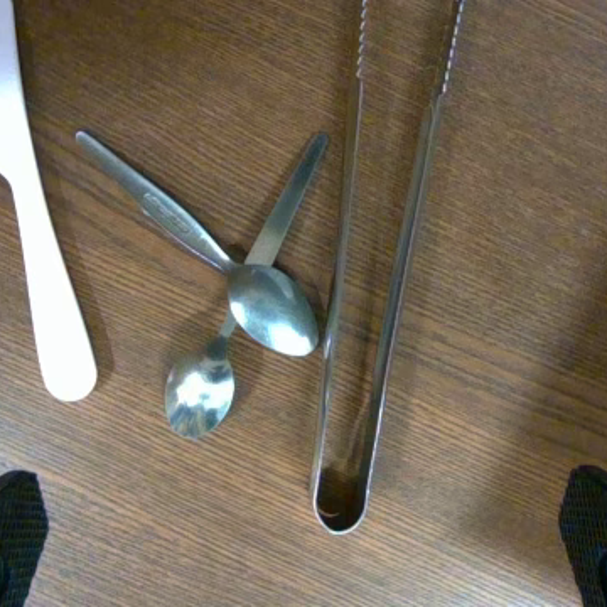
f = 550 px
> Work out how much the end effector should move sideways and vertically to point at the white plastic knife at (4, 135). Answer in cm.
Left: 12.5 centimetres, then up: 3.6 centimetres
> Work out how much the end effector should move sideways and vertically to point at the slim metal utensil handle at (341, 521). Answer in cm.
Right: 1.5 centimetres, then down: 11.0 centimetres
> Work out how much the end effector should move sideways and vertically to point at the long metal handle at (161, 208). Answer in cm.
Left: 6.0 centimetres, then up: 0.8 centimetres
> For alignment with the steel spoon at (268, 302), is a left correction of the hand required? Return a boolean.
True
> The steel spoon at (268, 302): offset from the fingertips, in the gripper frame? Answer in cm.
Left: 1.4 centimetres, then down: 2.4 centimetres, then forward: 12.7 centimetres
